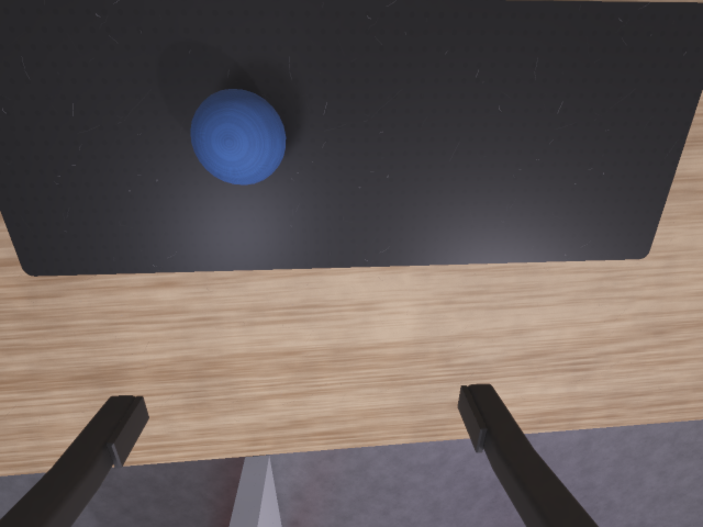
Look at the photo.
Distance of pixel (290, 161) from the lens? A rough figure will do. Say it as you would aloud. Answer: One foot
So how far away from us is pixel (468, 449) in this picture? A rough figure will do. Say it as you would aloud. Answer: Five feet
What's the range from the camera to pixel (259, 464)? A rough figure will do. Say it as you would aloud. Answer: Four feet
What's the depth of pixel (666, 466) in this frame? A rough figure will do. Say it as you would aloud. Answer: Five feet
